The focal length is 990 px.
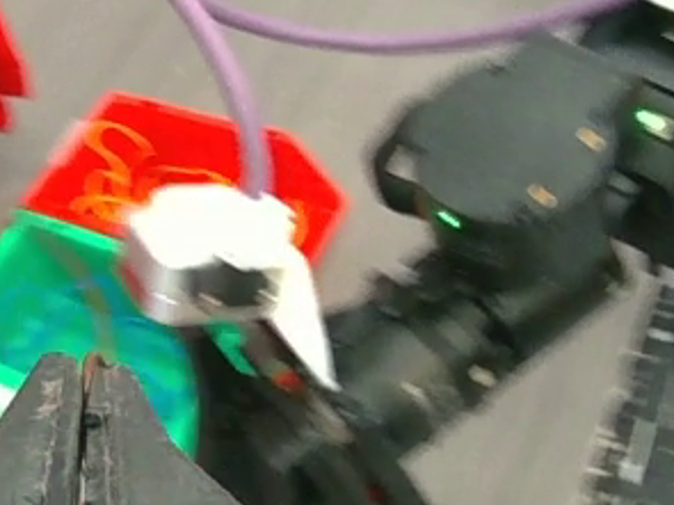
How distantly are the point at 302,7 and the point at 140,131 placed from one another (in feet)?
0.79

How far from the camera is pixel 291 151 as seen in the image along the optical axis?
668mm

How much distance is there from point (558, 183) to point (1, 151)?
58.4 cm

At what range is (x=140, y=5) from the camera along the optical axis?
2.911ft

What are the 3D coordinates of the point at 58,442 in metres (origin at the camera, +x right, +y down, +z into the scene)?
(-0.029, 0.020, 0.102)

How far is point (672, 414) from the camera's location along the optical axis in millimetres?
626

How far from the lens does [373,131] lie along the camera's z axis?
77.8 cm

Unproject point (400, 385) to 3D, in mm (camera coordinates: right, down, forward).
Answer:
(19, 45, 348)

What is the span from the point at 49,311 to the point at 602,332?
0.36 m

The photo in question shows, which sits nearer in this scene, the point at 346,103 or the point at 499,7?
the point at 346,103

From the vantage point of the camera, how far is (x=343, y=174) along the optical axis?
75.0 cm

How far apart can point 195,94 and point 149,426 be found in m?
0.72

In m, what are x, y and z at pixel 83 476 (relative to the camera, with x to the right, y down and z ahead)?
(-0.025, 0.022, 0.095)

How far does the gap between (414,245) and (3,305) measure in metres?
0.28

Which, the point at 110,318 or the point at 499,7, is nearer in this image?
the point at 110,318

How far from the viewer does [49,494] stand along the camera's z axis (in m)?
0.09

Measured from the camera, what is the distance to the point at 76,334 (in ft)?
2.16

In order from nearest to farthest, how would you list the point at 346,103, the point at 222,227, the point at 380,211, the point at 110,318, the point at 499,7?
1. the point at 222,227
2. the point at 110,318
3. the point at 380,211
4. the point at 346,103
5. the point at 499,7

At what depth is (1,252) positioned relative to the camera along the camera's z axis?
0.61m

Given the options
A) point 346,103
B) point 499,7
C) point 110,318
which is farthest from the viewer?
point 499,7

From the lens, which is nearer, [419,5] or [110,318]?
[110,318]

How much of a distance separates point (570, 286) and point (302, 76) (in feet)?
1.64

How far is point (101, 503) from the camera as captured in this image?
87mm
